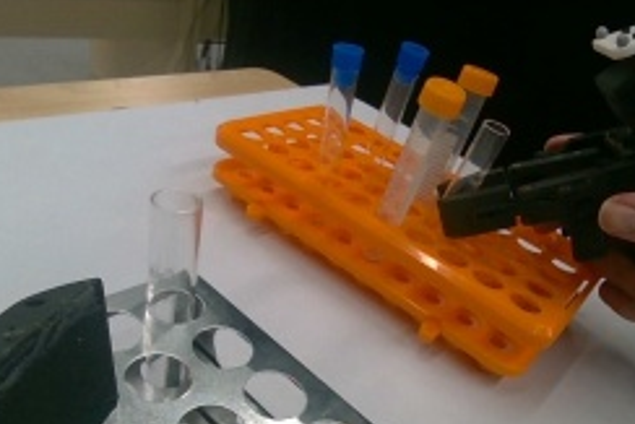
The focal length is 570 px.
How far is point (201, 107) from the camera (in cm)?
50.5
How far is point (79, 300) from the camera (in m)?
0.08
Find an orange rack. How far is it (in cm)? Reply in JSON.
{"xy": [493, 290], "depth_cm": 29.5}
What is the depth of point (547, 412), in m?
0.31
